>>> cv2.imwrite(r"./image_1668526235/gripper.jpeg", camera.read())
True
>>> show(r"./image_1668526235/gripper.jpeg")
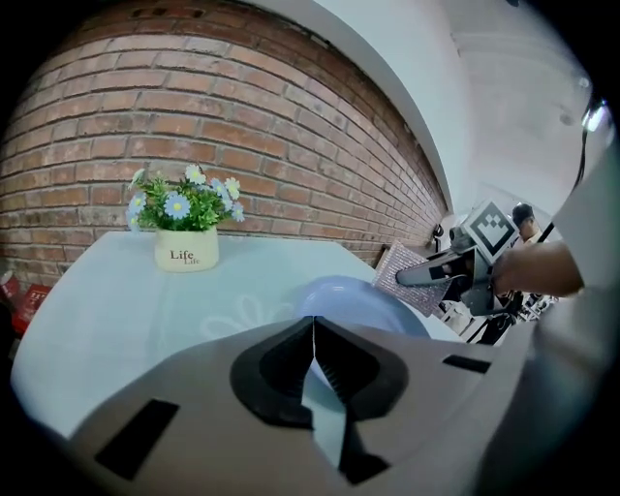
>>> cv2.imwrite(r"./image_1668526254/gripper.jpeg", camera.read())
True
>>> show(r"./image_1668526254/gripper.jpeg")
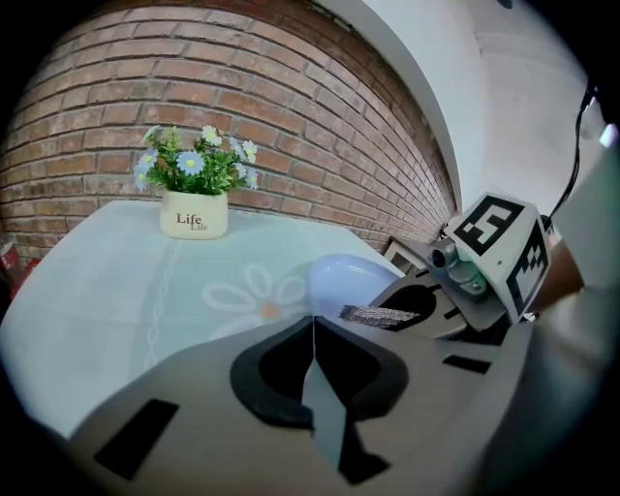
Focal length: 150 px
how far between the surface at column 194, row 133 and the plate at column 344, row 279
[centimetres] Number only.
46.4
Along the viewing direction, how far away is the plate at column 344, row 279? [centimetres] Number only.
25.6
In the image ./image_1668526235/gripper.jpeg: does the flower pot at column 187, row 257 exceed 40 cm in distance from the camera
no
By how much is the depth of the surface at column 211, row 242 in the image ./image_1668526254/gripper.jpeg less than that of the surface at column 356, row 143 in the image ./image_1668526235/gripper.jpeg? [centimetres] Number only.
25.8
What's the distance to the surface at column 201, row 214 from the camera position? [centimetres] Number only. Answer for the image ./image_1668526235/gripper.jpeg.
19.5
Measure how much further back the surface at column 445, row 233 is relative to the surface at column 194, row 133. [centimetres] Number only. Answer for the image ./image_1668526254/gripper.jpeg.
139.7
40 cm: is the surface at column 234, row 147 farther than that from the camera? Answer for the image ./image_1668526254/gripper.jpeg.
no
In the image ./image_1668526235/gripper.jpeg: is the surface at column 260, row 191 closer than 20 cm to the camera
no
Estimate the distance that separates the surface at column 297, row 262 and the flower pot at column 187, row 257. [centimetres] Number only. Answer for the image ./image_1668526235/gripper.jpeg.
25.0
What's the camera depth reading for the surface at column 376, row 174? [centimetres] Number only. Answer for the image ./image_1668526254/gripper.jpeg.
56.9
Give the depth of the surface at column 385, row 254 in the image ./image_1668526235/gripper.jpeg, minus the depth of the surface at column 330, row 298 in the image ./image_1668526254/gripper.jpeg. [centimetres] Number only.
74.7
